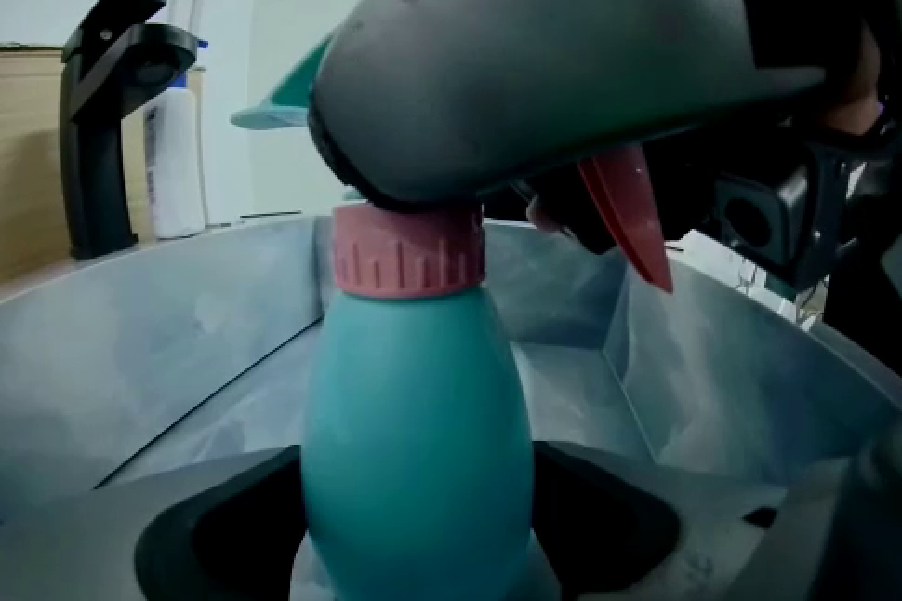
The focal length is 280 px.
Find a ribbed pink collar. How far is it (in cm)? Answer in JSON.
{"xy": [406, 248], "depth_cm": 5.4}
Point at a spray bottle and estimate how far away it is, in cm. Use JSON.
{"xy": [419, 449], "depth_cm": 5.4}
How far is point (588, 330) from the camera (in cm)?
26.7
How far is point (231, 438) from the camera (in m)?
0.166
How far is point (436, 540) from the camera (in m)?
0.055
